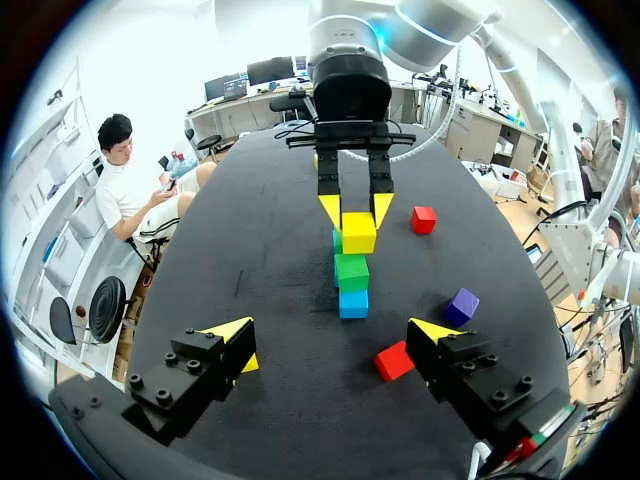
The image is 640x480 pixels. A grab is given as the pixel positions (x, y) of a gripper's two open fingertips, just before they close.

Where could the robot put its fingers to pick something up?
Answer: [[429, 322], [481, 300]]

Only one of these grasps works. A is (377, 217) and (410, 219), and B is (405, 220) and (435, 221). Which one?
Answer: B

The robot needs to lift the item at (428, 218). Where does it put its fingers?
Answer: [[406, 223], [436, 225]]

